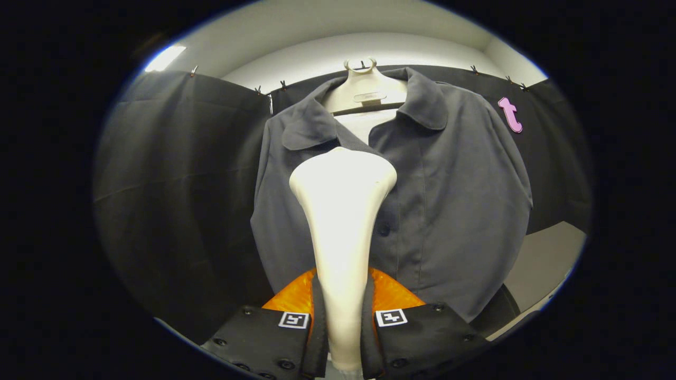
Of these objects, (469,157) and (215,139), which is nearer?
(469,157)

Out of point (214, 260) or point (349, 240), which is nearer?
point (349, 240)

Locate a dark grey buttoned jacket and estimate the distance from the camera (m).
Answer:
(448, 201), 0.182 m

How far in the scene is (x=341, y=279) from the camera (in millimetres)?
103

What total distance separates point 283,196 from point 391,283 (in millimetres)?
200

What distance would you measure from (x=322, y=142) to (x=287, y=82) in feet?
3.874

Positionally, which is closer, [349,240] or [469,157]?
[349,240]

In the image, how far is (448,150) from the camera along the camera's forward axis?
179mm

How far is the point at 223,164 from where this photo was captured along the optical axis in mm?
647

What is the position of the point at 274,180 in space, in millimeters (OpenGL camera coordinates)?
(-106, 22, -252)

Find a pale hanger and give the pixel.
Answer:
(364, 89)

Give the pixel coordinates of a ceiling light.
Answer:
(165, 56)

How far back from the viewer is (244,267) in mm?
708

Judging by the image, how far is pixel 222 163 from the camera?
0.636m

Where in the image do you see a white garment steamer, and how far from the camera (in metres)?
(342, 211), 0.125 metres

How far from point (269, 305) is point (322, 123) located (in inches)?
9.34

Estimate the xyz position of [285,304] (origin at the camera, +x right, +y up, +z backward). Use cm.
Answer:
(-3.5, -7.8, -7.6)

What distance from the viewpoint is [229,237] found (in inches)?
25.99

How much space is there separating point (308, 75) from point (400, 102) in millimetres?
1131

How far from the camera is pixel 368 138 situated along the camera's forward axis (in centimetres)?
21.2

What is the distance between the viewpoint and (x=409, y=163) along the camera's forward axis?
19.5 cm
